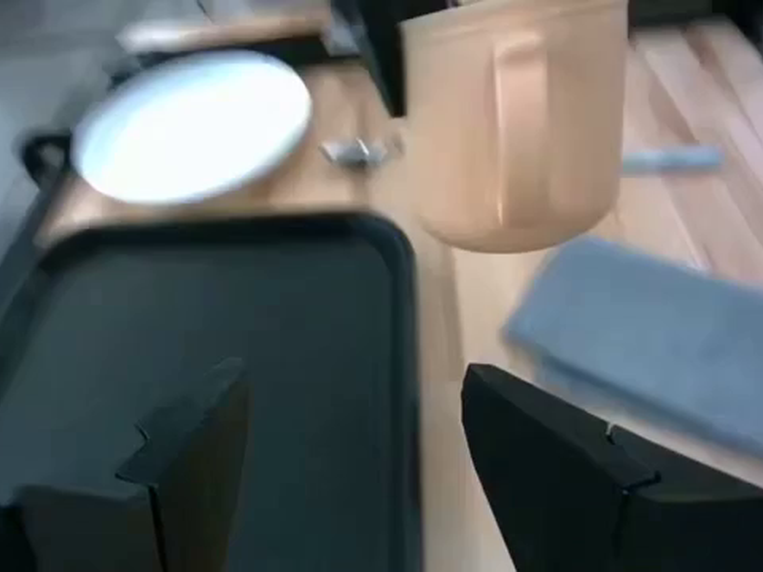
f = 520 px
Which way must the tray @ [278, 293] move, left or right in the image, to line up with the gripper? right
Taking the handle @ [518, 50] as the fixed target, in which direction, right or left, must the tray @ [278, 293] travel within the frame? right
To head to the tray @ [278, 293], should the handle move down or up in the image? down
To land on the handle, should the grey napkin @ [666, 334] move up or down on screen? up
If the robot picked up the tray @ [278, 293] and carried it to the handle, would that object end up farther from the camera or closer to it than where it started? closer
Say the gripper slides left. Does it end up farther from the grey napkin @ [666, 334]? yep
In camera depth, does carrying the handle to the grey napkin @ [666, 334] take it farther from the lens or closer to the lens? farther
